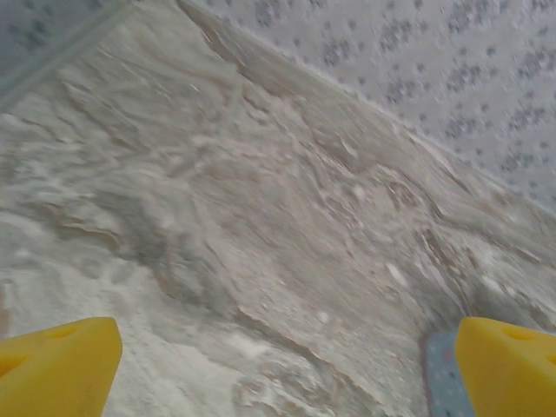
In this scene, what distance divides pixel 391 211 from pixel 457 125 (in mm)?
211

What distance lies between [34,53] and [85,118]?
0.369ft

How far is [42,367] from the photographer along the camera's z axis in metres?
0.07

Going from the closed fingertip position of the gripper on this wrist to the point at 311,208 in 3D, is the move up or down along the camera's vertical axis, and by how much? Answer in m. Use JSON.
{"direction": "up", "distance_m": 0.034}

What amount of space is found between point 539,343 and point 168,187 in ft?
1.03

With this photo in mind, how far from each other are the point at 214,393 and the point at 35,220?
0.667ft

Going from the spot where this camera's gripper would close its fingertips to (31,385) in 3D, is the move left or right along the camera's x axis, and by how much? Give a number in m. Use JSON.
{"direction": "left", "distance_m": 0.048}

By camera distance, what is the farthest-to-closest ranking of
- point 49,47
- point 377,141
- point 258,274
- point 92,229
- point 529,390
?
point 377,141 > point 49,47 > point 258,274 > point 92,229 > point 529,390

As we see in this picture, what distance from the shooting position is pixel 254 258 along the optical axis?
0.34 meters

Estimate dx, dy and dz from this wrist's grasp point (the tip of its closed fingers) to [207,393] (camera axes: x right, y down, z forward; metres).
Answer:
(-0.056, 0.110, 0.173)

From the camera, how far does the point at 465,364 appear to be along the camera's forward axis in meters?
0.09

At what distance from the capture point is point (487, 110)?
0.50 metres

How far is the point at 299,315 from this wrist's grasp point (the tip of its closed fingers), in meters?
0.24

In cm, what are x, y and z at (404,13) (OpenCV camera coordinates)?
(16.6, -25.3, 43.8)

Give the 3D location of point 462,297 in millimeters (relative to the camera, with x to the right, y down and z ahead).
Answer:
(228, 109, 413)

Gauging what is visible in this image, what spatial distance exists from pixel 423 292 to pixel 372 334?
9.4 cm

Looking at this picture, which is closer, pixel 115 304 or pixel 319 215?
pixel 115 304

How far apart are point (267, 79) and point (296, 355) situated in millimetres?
352

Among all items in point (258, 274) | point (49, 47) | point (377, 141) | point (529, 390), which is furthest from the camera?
point (377, 141)

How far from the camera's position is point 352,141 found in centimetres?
47.3

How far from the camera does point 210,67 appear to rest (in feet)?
1.44

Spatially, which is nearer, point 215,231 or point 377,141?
point 215,231

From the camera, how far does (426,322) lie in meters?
0.38

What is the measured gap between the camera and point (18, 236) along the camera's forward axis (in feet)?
0.88

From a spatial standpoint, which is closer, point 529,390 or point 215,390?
point 529,390

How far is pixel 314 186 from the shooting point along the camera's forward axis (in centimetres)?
40.8

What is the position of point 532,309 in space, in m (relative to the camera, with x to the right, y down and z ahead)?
(0.341, 0.135, 0.449)
